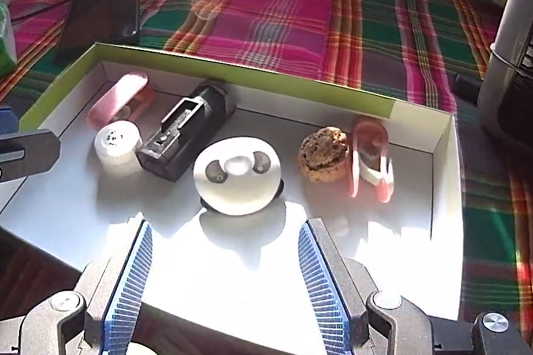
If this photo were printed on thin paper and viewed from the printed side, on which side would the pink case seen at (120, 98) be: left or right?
left
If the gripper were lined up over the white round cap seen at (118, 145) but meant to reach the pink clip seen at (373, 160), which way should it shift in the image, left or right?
right
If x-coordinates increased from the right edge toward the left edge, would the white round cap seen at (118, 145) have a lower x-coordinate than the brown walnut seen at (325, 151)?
no
